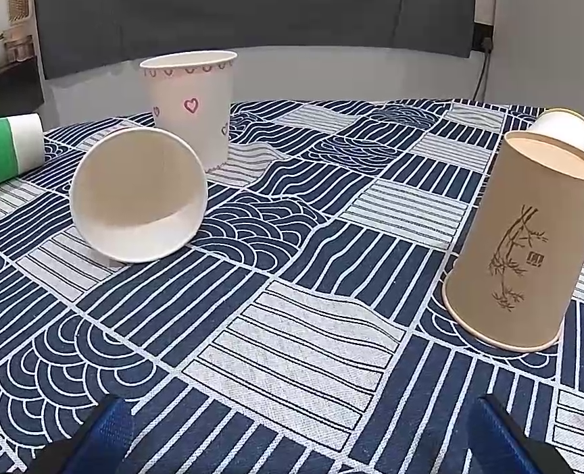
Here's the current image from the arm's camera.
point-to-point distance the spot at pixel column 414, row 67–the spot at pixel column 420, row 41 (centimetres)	8
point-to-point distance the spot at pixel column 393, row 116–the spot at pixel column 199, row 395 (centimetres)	41
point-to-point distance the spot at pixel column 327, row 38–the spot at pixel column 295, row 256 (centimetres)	91
